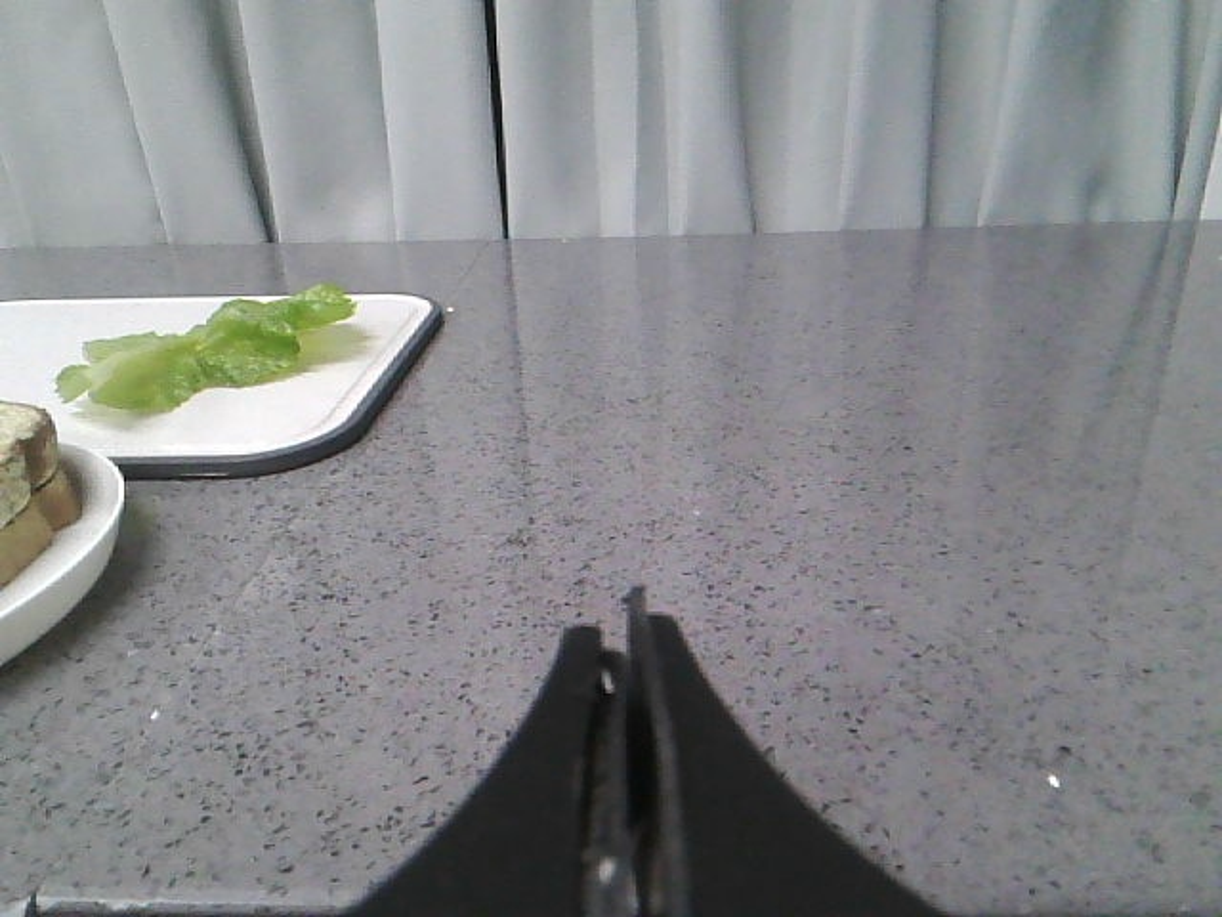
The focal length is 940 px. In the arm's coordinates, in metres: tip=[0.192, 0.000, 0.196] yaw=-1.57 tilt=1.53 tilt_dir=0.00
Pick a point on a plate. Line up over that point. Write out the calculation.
Plate: pixel (65, 572)
Spot straight below the gripper: below the picture
Gap right in the picture ~ -0.165 m
Gap up in the picture ~ 0.142 m
Picture right, in the arm's axes = (cos(yaw), sin(yaw)) = (cos(-1.57), sin(-1.57)) = (0.001, -1.000)
Picture up, in the arm's axes = (-sin(yaw), cos(yaw)) = (1.000, 0.001)
Move = gap right * picture right + gap up * picture up = -0.165 * (0.001, -1.000) + 0.142 * (1.000, 0.001) = (0.142, 0.165) m
New position = tip + move = (0.192, 0.000) + (0.142, 0.165) = (0.334, 0.165) m
Distance to move = sqrt(0.142**2 + 0.165**2) = 0.218 m
Lined up before the move (within 0.02 m)? 0.218 >= 0.02, so no
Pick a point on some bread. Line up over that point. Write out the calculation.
Bread: pixel (41, 501)
Spot straight below the gripper: below the picture
Gap right in the picture ~ -0.201 m
Gap up in the picture ~ 0.192 m
Picture right, in the arm's axes = (cos(yaw), sin(yaw)) = (cos(-1.57), sin(-1.57)) = (0.001, -1.000)
Picture up, in the arm's axes = (-sin(yaw), cos(yaw)) = (1.000, 0.001)
Move = gap right * picture right + gap up * picture up = -0.201 * (0.001, -1.000) + 0.192 * (1.000, 0.001) = (0.192, 0.201) m
New position = tip + move = (0.192, 0.000) + (0.192, 0.201) = (0.384, 0.201) m
Distance to move = sqrt(0.192**2 + 0.201**2) = 0.278 m
Lined up before the move (within 0.02 m)? 0.278 >= 0.02, so no
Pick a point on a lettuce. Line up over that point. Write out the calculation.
Lettuce: pixel (249, 344)
Spot straight below the gripper: below the picture
Gap right in the picture ~ -0.186 m
Gap up in the picture ~ 0.351 m
Picture right, in the arm's axes = (cos(yaw), sin(yaw)) = (cos(-1.57), sin(-1.57)) = (0.001, -1.000)
Picture up, in the arm's axes = (-sin(yaw), cos(yaw)) = (1.000, 0.001)
Move = gap right * picture right + gap up * picture up = -0.186 * (0.001, -1.000) + 0.351 * (1.000, 0.001) = (0.351, 0.186) m
New position = tip + move = (0.192, 0.000) + (0.351, 0.186) = (0.543, 0.186) m
Distance to move = sqrt(0.351**2 + 0.186**2) = 0.397 m
Lined up before the move (within 0.02 m)? 0.397 >= 0.02, so no
